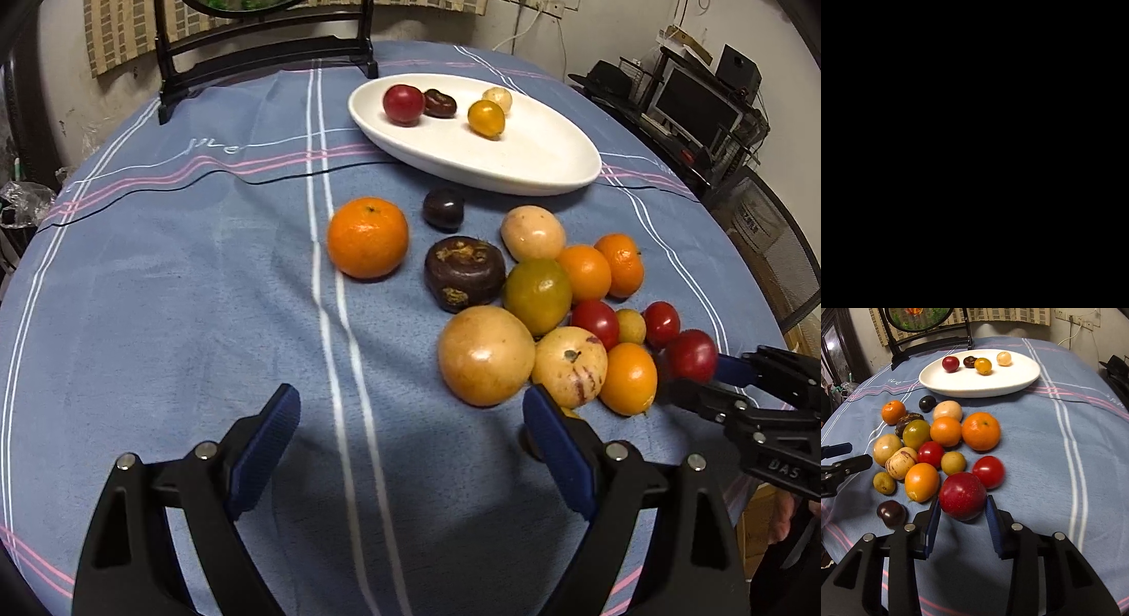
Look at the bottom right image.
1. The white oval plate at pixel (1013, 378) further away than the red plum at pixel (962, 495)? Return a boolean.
true
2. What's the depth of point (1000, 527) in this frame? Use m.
0.077 m or so.
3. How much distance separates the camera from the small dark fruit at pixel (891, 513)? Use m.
Depth: 0.120 m.
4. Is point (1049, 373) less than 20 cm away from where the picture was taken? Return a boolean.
false
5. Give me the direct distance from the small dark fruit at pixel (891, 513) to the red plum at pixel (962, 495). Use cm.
I'd say 7.9 cm.
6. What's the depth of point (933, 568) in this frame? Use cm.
That's 10.4 cm.
